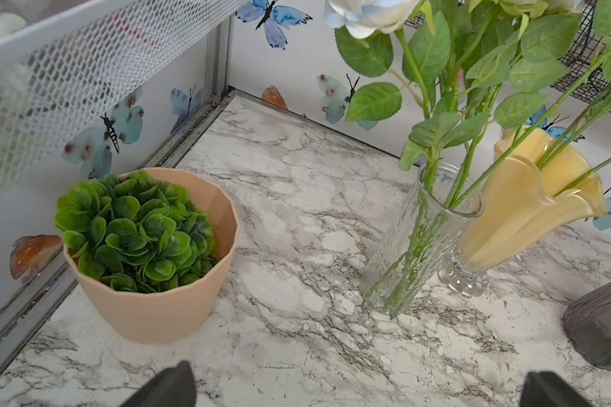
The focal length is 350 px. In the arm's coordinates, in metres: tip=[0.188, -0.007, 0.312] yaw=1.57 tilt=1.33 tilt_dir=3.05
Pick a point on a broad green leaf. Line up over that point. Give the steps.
Broad green leaf: pixel (374, 103)
Going straight down, the gripper lands: below the picture
Offset right in the picture ≈ 0.032 m
Offset up in the picture ≈ 0.233 m
Picture right, in the arm's axes = (cos(yaw), sin(yaw)) = (cos(1.57), sin(1.57)) = (0.001, 1.000)
Picture up, in the arm's axes = (-sin(yaw), cos(yaw)) = (-1.000, 0.001)
Move = offset right × picture right + offset up × picture up = 0.032 × (0.001, 1.000) + 0.233 × (-1.000, 0.001) = (-0.233, 0.032) m
Goal = tip + move = (0.188, -0.007) + (-0.233, 0.032) = (-0.045, 0.025) m
Distance to move = √((-0.233)² + 0.032²) = 0.235 m
Lined up to begin with (within 0.02 m)? 0.235 ≥ 0.02, so no
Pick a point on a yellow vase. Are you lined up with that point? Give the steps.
Yellow vase: pixel (525, 209)
Going straight down, the gripper lands: below the picture
Offset right in the picture ≈ 0.241 m
Offset up in the picture ≈ 0.246 m
Picture right, in the arm's axes = (cos(yaw), sin(yaw)) = (cos(1.57), sin(1.57)) = (0.001, 1.000)
Picture up, in the arm's axes = (-sin(yaw), cos(yaw)) = (-1.000, 0.001)
Move = offset right × picture right + offset up × picture up = 0.241 × (0.001, 1.000) + 0.246 × (-1.000, 0.001) = (-0.246, 0.241) m
Goal = tip + move = (0.188, -0.007) + (-0.246, 0.241) = (-0.058, 0.234) m
Distance to move = √((-0.246)² + 0.241²) = 0.344 m
Lined up (within 0.02 m)? 0.344 ≥ 0.02, so no
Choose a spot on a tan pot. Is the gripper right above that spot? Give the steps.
Tan pot: pixel (153, 318)
Going straight down, the gripper lands: below the picture
Offset right in the picture ≈ -0.107 m
Offset up in the picture ≈ 0.121 m
Picture right, in the arm's axes = (cos(yaw), sin(yaw)) = (cos(1.57), sin(1.57)) = (0.001, 1.000)
Picture up, in the arm's axes = (-sin(yaw), cos(yaw)) = (-1.000, 0.001)
Move = offset right × picture right + offset up × picture up = -0.107 × (0.001, 1.000) + 0.121 × (-1.000, 0.001) = (-0.121, -0.107) m
Goal = tip + move = (0.188, -0.007) + (-0.121, -0.107) = (0.067, -0.114) m
Distance to move = √((-0.121)² + (-0.107)²) = 0.162 m
Lined up (within 0.02 m)? 0.162 ≥ 0.02, so no
